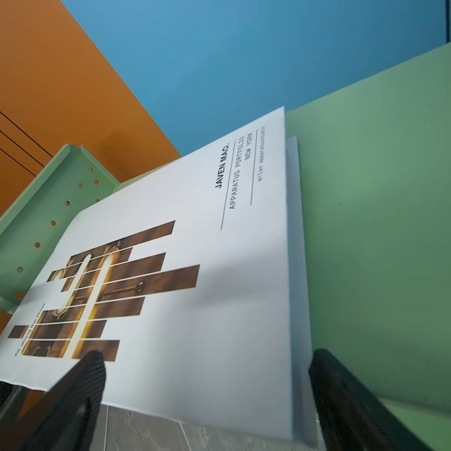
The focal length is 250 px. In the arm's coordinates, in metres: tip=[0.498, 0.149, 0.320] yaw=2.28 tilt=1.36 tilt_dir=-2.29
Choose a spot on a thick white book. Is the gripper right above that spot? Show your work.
Thick white book: pixel (171, 284)
Spot straight below the gripper: (214, 369)
Offset right in the image ≈ -0.025 m
Offset up in the image ≈ 0.045 m
Image right, in the arm's axes = (cos(yaw), sin(yaw)) = (cos(2.28), sin(2.28)) = (-0.651, 0.759)
Image up, in the arm's axes = (-sin(yaw), cos(yaw)) = (-0.759, -0.651)
Move = offset right × image right + offset up × image up = -0.025 × (-0.651, 0.759) + 0.045 × (-0.759, -0.651) = (-0.018, -0.048) m
New position = tip + move = (0.498, 0.149) + (-0.018, -0.048) = (0.480, 0.101) m
Length of the move = √((-0.018)² + (-0.048)²) = 0.051 m
Lined up (within 0.02 m)? 0.051 ≥ 0.02, so no
